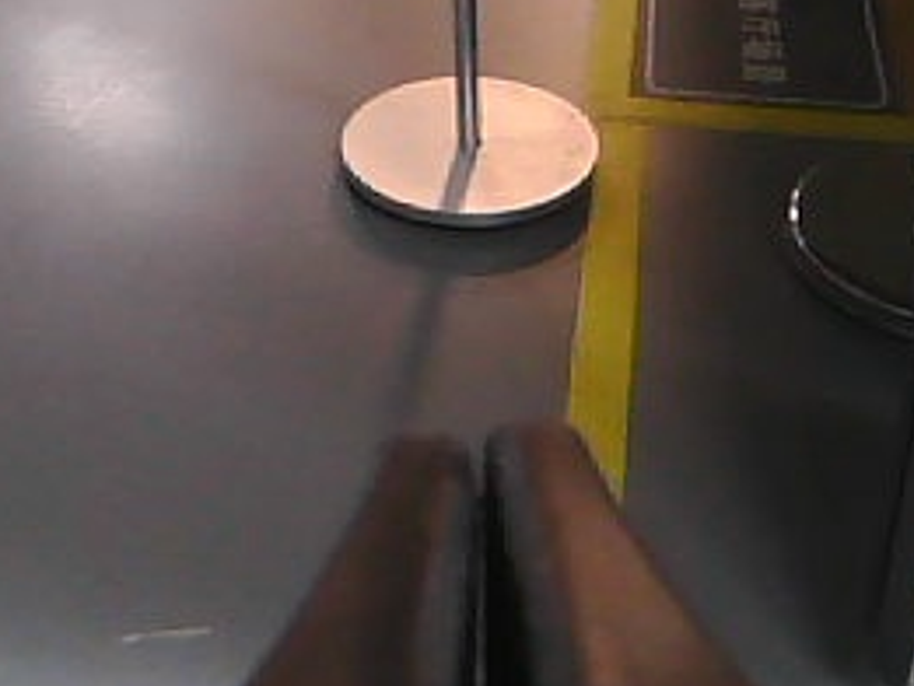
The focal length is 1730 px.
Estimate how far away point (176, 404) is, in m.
1.495
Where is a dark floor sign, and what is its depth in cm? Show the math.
Location: (751, 15)
Edges: (646, 13), (877, 28)
Apparent size = sqrt((877 - 646)^2 + (28 - 13)^2) = 231 px
Real size ≈ 27.9 cm
Distance from the camera = focal length * real size / apparent size = 1730 * 27.9 / 231 = 208.9 cm
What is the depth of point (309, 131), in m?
1.885
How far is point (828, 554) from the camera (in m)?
1.394
